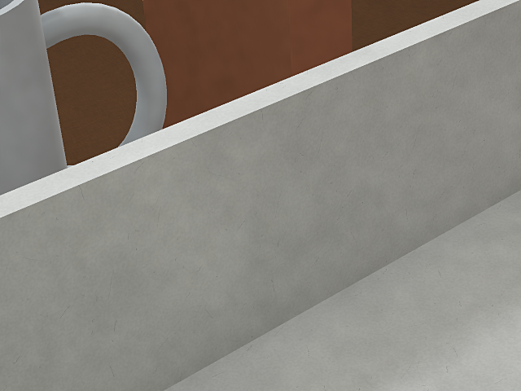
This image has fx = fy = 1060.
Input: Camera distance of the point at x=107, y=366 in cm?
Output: That's 27.4 centimetres.
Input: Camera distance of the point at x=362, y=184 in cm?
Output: That's 31.3 centimetres.
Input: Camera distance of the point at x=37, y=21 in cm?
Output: That's 31.0 centimetres.
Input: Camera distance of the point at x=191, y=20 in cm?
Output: That's 155.8 centimetres.
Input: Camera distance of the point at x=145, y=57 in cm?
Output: That's 33.7 centimetres.
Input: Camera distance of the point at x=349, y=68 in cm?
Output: That's 29.2 centimetres.
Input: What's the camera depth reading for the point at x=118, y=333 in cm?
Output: Around 27.2 centimetres.
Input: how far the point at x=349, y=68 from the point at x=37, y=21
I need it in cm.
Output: Looks like 9.3 centimetres.
